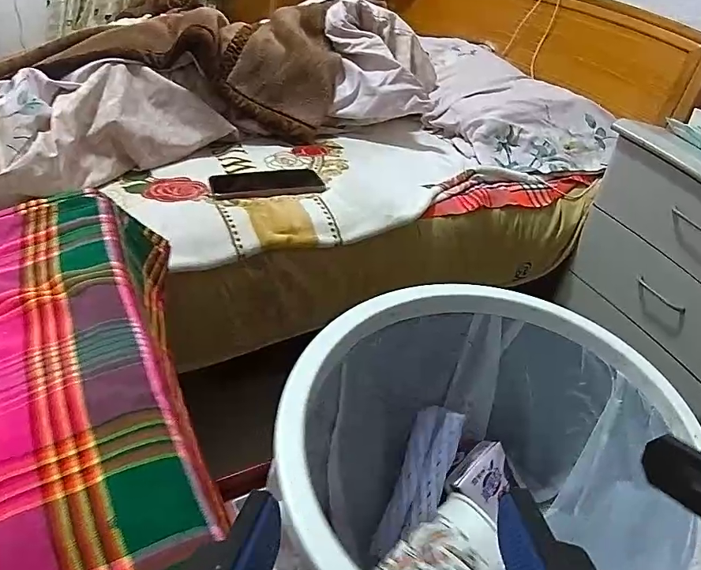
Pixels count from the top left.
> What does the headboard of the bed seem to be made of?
It seems to be made of wood.
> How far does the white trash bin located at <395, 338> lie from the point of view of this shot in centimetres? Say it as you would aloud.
twenty-nine centimetres
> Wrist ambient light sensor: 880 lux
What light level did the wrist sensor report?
The wrist sensor reported 880 lux.
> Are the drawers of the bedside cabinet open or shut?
They look shut.
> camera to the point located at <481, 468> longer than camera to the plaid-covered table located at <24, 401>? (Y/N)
Y
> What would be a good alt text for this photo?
A gripper reaches over a lined bin in a bedroom with an unmade bed.
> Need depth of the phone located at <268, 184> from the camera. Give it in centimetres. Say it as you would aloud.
sixty-eight centimetres
